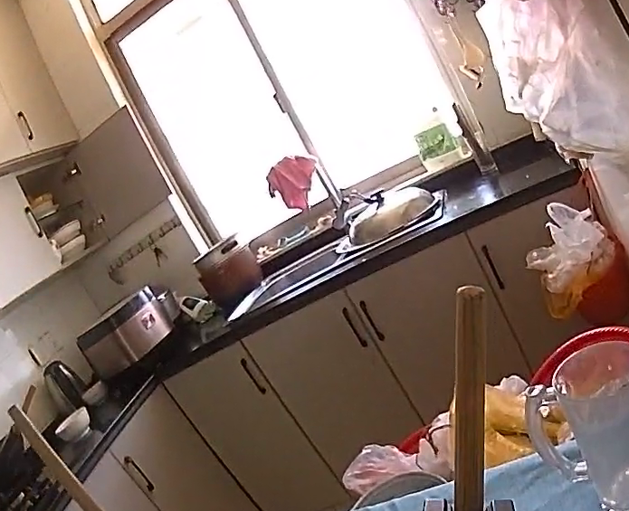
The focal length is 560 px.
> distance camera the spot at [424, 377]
1.57m.
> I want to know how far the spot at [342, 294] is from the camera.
1.55m.
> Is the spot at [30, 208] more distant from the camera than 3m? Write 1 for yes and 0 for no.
0
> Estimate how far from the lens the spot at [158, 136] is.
2.23m.
